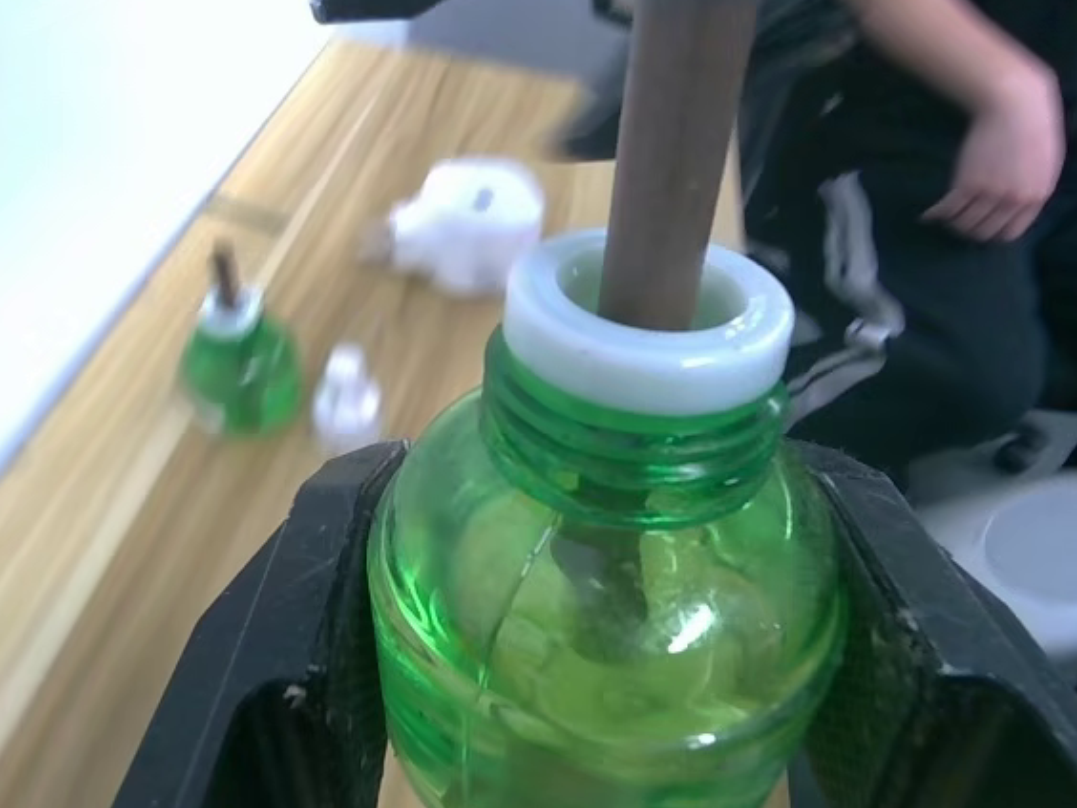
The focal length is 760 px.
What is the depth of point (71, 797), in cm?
21.5
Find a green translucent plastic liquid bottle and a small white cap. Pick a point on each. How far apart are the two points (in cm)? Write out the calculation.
Green translucent plastic liquid bottle: pixel (608, 652), depth ≈ 6.1 cm
Small white cap: pixel (346, 390), depth ≈ 28.2 cm
Difference across the image ≈ 7.2 cm
Depth difference = 28.2 - 6.1 = 22.1 cm
Straight-line distance = sqrt(difference across the image^2 + depth difference^2) = sqrt(7.2^2 + 22.1^2) = 23.2 cm
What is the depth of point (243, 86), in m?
0.412
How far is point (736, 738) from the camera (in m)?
0.062
